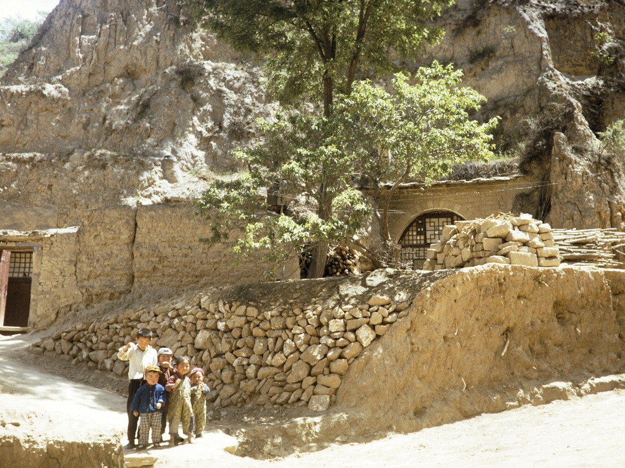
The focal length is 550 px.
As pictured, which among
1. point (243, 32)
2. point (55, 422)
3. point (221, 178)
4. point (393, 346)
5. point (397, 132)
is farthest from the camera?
point (221, 178)

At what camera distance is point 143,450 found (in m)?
5.54

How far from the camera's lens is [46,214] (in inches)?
605

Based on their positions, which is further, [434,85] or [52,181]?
[52,181]

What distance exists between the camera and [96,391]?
24.8ft

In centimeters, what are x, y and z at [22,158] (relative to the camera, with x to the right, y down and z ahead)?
(-856, -222, 1646)

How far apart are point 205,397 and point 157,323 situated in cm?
254

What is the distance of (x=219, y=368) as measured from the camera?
24.9 feet

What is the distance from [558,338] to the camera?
7803 mm

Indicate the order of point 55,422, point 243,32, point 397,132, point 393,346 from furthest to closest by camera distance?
1. point 243,32
2. point 397,132
3. point 393,346
4. point 55,422

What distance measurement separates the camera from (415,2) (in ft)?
34.7

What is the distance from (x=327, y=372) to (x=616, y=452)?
10.9 ft

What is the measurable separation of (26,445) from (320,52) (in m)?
8.26

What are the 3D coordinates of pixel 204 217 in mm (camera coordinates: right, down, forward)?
(-1814, -273, 9297)

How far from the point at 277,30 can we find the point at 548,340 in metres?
7.85

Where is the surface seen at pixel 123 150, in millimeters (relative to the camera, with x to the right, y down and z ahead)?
(-5777, -2549, 16927)

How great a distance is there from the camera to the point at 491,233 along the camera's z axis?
7931 millimetres

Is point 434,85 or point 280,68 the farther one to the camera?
point 280,68

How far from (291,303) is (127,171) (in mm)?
10326

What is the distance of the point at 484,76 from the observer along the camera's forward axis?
1702cm

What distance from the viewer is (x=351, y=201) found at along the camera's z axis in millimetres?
8129

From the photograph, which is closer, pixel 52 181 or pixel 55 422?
pixel 55 422

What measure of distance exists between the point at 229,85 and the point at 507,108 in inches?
345
